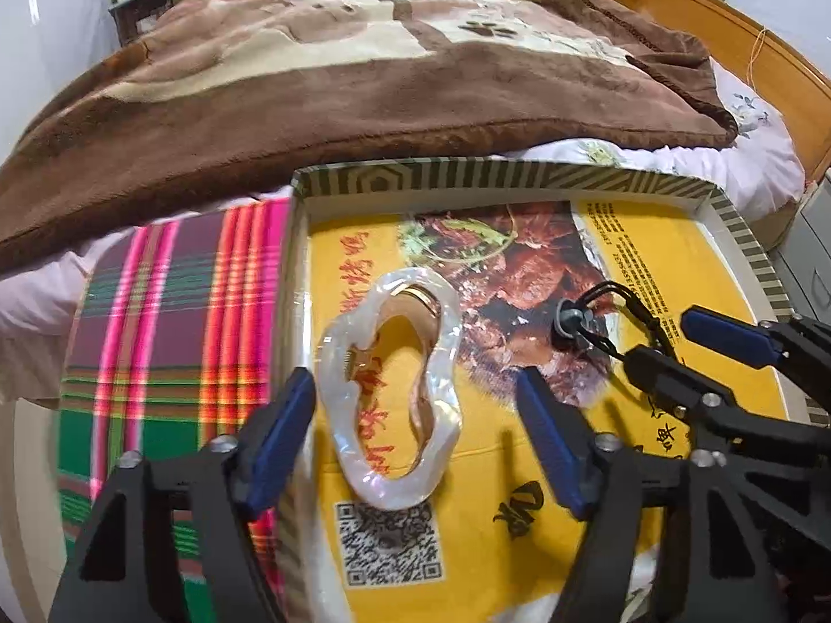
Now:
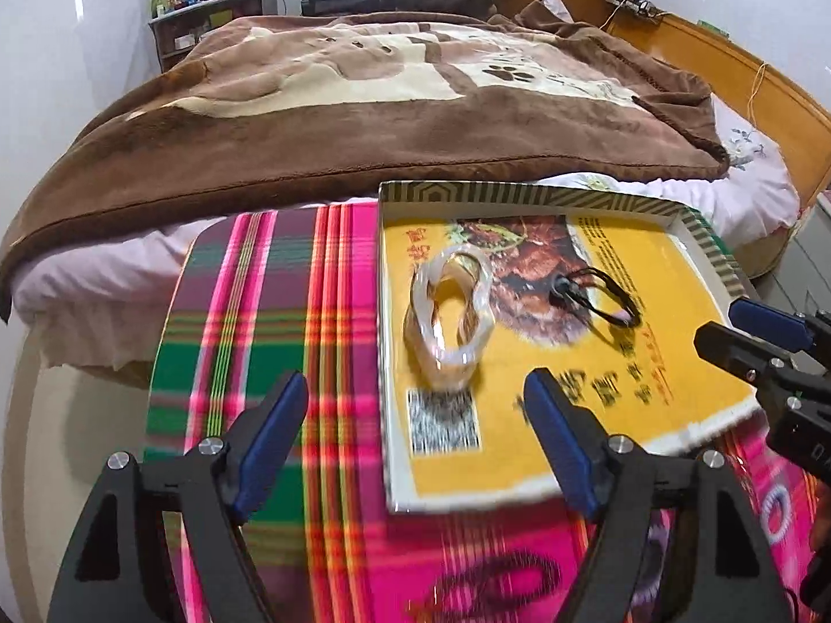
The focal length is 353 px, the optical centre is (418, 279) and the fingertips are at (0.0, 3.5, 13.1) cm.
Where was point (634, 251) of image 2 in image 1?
[657, 247]
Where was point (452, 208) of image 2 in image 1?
[407, 199]
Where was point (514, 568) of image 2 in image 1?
out of view
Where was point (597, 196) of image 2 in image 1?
[612, 174]
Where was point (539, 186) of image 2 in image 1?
[533, 162]
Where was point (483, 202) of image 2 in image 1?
[452, 188]
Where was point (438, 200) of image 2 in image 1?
[386, 188]
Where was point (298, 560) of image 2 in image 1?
out of view
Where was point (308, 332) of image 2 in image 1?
[203, 405]
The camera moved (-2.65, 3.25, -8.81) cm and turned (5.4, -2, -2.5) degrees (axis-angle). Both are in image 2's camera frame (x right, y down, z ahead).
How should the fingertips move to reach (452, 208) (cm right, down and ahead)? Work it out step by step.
Same point in image 1: (407, 199)
Lens distortion: small
With the camera's turn undone = (407, 199) rotated by (-5.4, 2, 2.5) degrees = (422, 233)
Disparity in x = 422 − 452 = -30 px
Pixels from centre = 422 − 418 = 4 px
Depth = (focal length × move right − pixels from centre × move ahead) / disparity = (353 × (-2.65) − 4 × (-8.81)) / (-30) = (-935.45 − (-35.24)) / (-30) = -900.21 / (-30) = 30.0 cm
Right of the camera ≈ 3.0 cm
Down from the camera ≈ -6.2 cm
Offset = (right, down, depth) − fingertips = (3.0, -6.2, 30.0) − (0.0, 3.5, 13.1) = (3.0, -9.7, 16.9) cm
Between the fingers? no
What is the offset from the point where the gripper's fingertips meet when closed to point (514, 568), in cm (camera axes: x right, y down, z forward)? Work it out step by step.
Same point in image 1: out of view, so can't triangulate
Depth by eye ≈ 13.3 cm
Right of the camera ≈ 5.0 cm
Down from the camera ≈ 15.1 cm
Offset = (right, down, depth) − fingertips = (5.0, 15.1, 13.3) − (0.0, 3.5, 13.1) = (5.0, 11.6, 0.2) cm
Between the fingers? no
